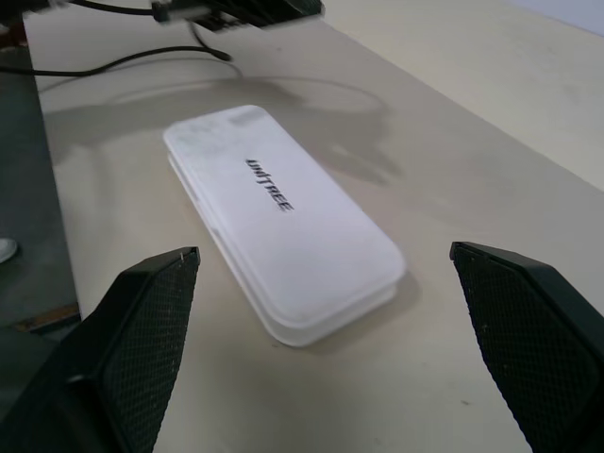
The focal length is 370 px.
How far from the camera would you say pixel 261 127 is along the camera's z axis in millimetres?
310

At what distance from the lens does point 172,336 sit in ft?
0.262

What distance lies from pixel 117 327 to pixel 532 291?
75 mm

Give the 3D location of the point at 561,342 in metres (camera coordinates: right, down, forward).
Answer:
(0.044, 0.020, 0.062)

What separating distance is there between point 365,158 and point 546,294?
0.262 metres

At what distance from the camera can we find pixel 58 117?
1.127 ft

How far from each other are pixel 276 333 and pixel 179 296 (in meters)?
0.122

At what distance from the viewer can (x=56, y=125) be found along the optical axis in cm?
33.6

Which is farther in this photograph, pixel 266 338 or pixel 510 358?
pixel 266 338

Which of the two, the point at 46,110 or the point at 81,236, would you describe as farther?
the point at 46,110

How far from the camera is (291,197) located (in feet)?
0.854

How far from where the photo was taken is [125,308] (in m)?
0.065

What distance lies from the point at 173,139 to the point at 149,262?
0.238 m

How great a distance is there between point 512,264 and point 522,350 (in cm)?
1.7

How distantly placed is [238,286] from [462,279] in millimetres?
153

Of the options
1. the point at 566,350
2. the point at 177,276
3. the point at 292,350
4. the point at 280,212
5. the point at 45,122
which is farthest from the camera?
the point at 45,122

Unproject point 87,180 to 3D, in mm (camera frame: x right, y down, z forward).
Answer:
(-165, -35, 289)

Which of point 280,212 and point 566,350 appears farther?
point 280,212

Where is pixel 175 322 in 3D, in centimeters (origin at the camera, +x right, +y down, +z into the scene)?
(-2.7, 2.2, 8.2)

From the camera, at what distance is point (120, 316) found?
0.207ft

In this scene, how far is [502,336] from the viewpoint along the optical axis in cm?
7.7

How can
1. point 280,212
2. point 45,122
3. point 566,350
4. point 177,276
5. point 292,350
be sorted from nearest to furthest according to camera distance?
1. point 566,350
2. point 177,276
3. point 292,350
4. point 280,212
5. point 45,122

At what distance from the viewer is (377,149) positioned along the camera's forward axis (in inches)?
12.89
